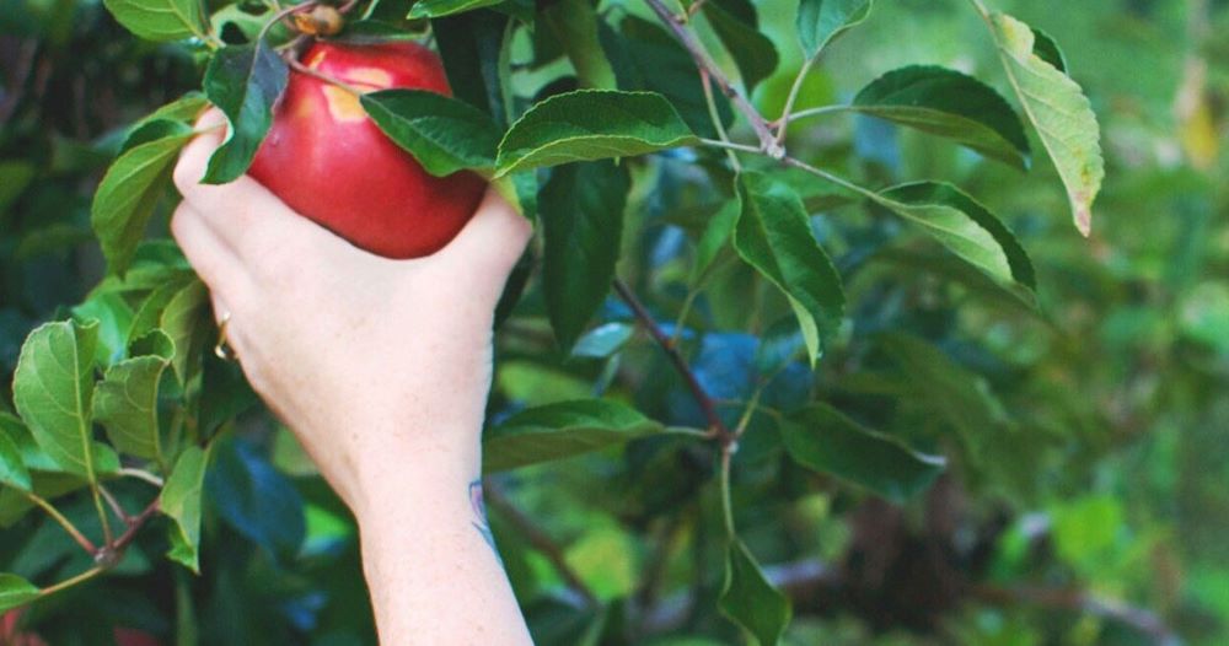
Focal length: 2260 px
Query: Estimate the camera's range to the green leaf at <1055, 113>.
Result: Approximately 690mm.
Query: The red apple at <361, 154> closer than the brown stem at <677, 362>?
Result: yes
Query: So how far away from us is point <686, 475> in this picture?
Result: About 1139mm.
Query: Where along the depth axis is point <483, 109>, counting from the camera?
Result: 749mm, roughly.
